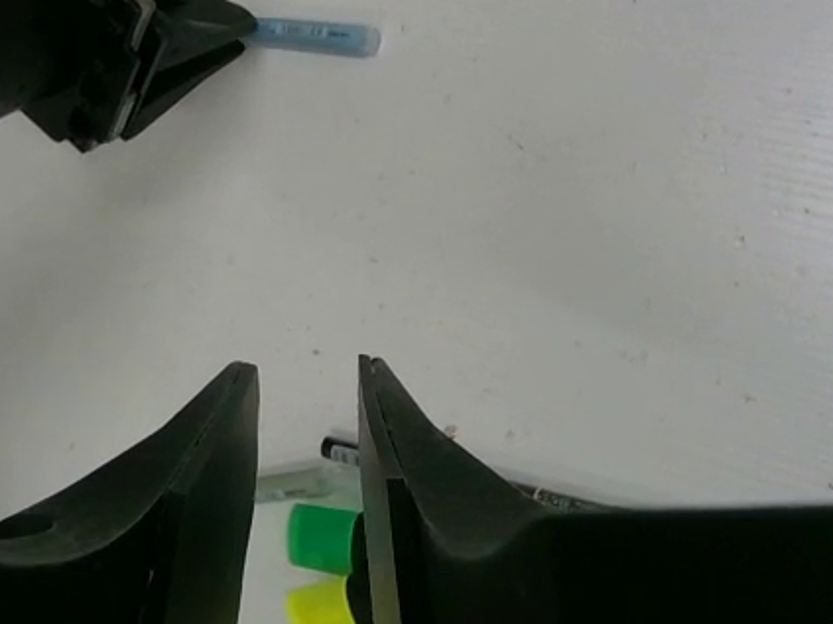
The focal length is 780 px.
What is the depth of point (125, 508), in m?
0.079
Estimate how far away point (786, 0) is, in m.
0.262
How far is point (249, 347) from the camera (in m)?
0.364
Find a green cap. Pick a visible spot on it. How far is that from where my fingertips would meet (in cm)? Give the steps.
Where the fingertips would meet: at (307, 376), depth ≈ 14.9 cm
Green cap: at (320, 534), depth ≈ 31.4 cm
Forward = object depth − fingertip depth = 31.4 − 14.9 = 16.5 cm
Right of the fingertips ≈ -0.1 cm
Down from the fingertips ≈ 8.5 cm
Total distance = √(forward² + right² + down²) = √(16.5² + (-0.1)² + 8.5²) = 18.6 cm
